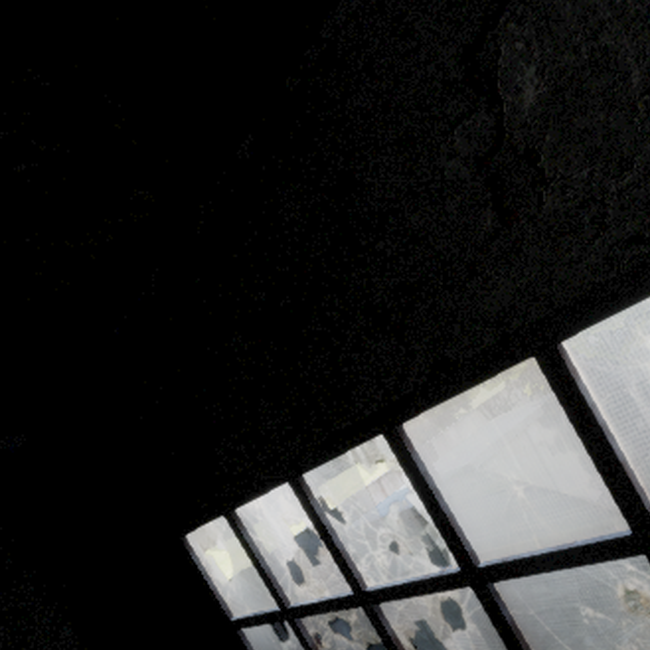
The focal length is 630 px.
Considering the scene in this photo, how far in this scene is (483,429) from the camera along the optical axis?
46.7 ft

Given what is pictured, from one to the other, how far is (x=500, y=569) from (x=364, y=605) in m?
1.59

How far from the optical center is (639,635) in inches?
283

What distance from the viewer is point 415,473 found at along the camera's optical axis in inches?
155

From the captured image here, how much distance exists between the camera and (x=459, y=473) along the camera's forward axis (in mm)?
10758

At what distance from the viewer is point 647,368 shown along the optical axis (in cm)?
1605

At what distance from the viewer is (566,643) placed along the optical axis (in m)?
9.74

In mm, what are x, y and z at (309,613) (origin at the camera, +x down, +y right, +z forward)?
(2626, -134, 5474)

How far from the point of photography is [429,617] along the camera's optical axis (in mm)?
10628

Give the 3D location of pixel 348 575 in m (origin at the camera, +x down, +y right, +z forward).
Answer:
(2.03, 0.20, 4.85)

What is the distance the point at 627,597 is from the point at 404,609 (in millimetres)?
4069

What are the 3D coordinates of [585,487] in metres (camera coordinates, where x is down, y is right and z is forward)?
(3.51, 5.63, 12.59)

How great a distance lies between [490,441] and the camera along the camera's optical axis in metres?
11.9

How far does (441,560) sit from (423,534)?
523mm

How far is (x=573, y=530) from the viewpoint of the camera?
465 inches
